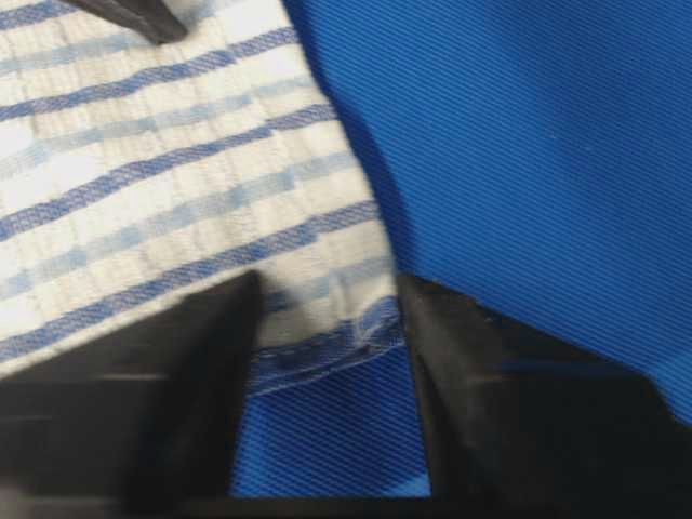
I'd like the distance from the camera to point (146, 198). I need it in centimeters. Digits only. 16.8
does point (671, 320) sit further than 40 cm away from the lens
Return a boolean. false
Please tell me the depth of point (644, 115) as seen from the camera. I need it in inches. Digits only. 7.8
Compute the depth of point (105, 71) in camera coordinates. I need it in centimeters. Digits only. 17.8
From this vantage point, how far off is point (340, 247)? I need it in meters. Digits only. 0.169
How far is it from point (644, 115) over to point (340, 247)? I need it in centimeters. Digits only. 9.9
